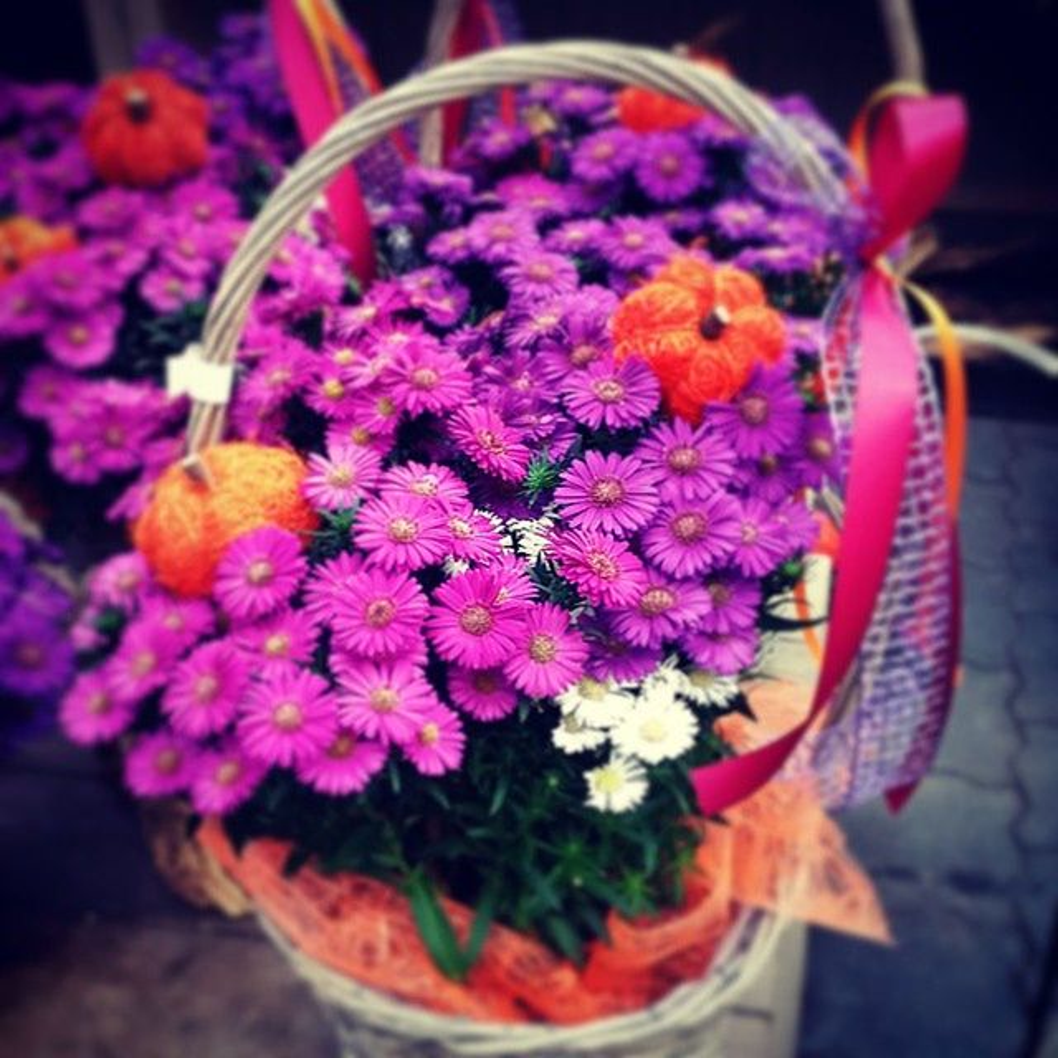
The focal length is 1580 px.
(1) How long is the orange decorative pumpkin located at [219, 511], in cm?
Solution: I make the orange decorative pumpkin located at [219, 511] about 7.6 centimetres.
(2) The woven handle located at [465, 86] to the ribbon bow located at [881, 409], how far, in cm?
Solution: 22.8 centimetres
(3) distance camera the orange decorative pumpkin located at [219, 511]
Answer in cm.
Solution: 64.5 centimetres, roughly.
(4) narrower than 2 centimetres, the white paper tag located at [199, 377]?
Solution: No.
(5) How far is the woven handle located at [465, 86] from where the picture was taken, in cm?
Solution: Somewhere near 68.9 centimetres.
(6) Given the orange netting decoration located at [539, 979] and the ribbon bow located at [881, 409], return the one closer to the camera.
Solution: Pretty sure it's the ribbon bow.
